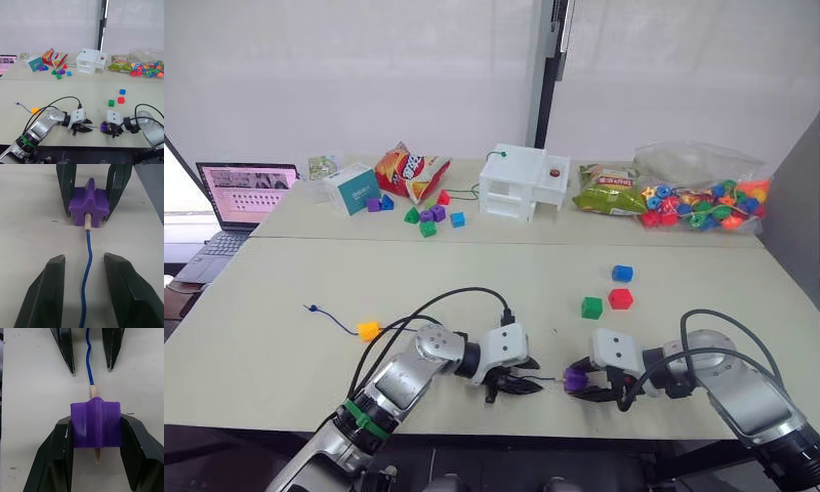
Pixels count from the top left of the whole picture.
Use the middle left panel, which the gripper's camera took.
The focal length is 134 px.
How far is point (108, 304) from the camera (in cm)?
8.6
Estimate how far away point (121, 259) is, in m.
0.078
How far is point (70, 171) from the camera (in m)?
0.108
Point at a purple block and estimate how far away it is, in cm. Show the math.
Location: (88, 202)
Opposite edges: (70, 200), (108, 204)
Size in the image = √((108 - 70)² + (204 - 200)²) = 38 px
Physical size ≈ 3.2 cm
Distance = focal length × physical size / size in the image = 134 × 3.2 / 38 = 11.3 cm
